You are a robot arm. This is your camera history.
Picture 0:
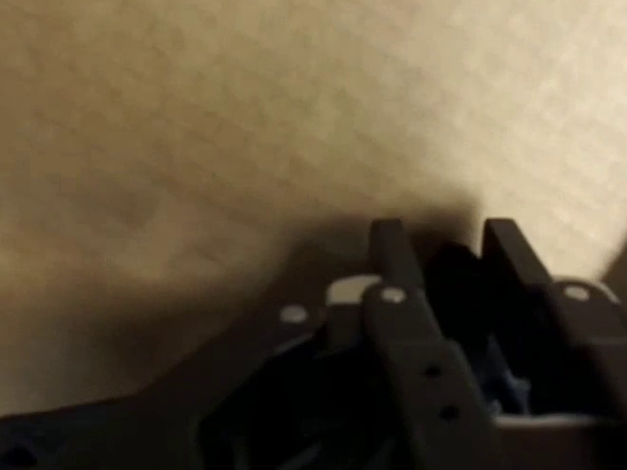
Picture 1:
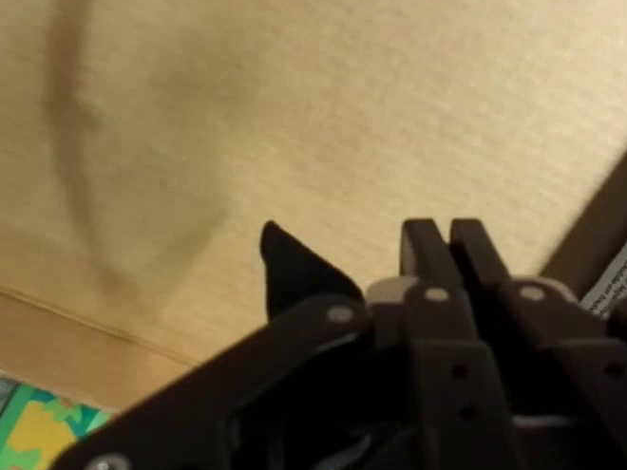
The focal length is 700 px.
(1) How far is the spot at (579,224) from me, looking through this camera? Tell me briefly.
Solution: Its depth is about 28.8 centimeters.
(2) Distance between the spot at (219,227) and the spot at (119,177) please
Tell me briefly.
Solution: Best guess: 4.5 centimeters.
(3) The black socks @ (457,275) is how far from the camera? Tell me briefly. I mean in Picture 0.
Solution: Roughly 16.7 centimeters.
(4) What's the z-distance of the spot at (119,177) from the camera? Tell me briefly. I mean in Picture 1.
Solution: I'd say 27.9 centimeters.
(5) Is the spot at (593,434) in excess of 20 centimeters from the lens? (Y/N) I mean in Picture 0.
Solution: N
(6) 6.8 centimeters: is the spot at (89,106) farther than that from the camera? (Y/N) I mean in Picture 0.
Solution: Y
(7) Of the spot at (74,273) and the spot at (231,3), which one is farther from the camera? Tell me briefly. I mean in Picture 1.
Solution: The spot at (74,273), by depth.
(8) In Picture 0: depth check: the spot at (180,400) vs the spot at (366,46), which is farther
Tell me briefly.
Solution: The spot at (366,46) is more distant.
